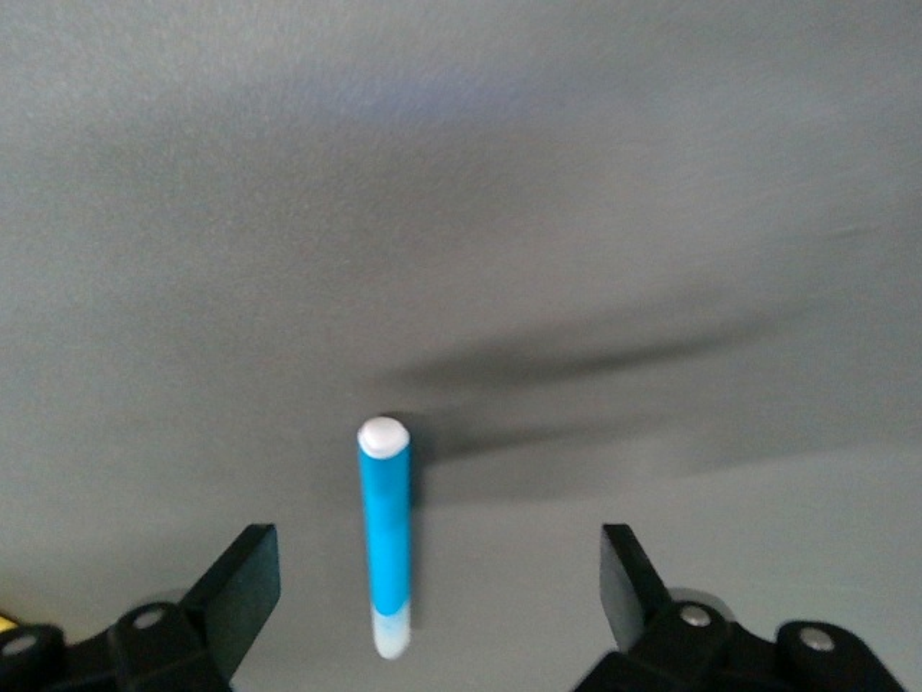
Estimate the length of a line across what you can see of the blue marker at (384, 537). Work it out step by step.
True size ≈ 1.6 cm
Opposite edges: (366, 539), (410, 536)
Apparent size = √((410 − 366)² + (539 − 536)²) = 44 px
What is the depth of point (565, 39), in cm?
11.1
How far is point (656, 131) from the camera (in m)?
0.120
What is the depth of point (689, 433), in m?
0.171
